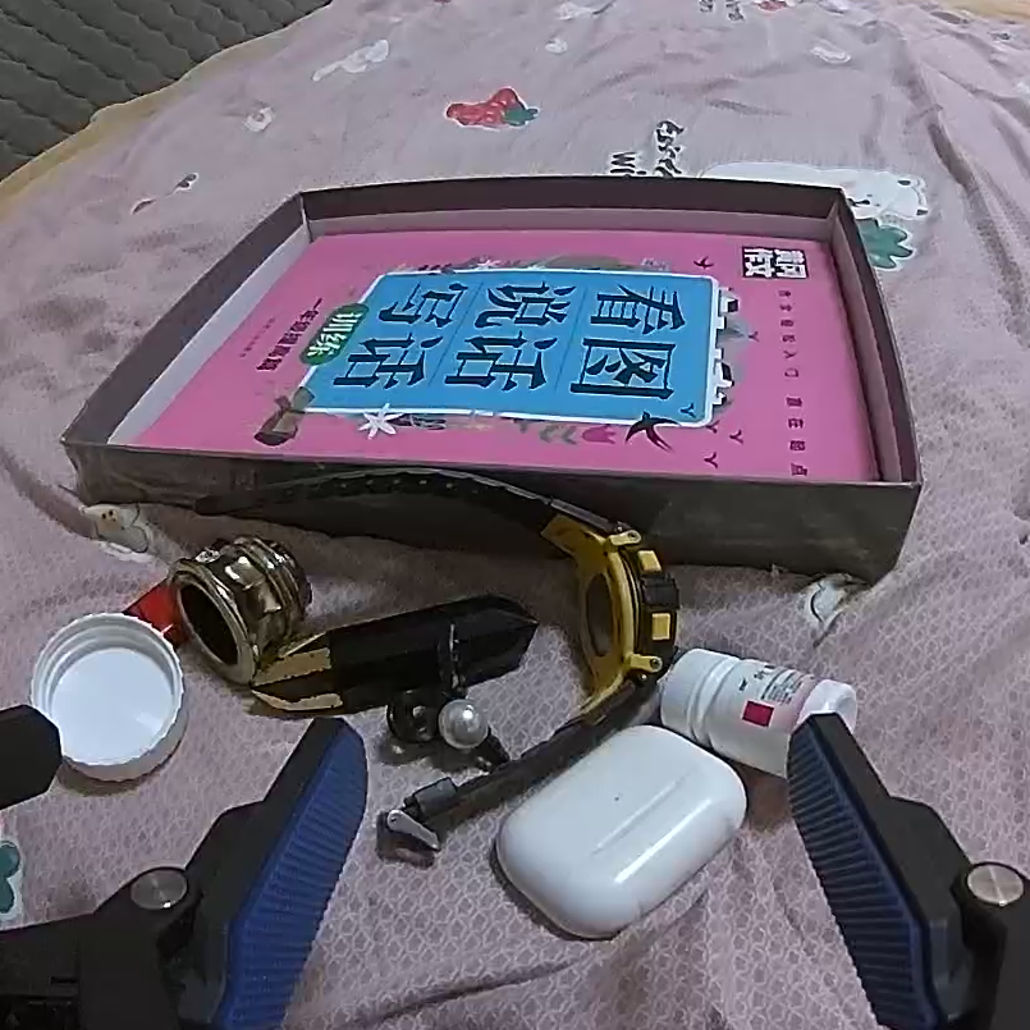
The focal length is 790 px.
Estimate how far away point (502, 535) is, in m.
0.240
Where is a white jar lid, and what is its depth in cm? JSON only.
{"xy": [108, 695], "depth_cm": 20.4}
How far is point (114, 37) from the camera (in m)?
0.682
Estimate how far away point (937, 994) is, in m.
0.063
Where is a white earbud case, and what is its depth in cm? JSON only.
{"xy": [617, 827], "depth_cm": 17.0}
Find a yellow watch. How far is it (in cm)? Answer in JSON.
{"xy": [621, 616], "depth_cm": 20.5}
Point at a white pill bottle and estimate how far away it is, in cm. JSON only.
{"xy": [755, 699], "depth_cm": 18.3}
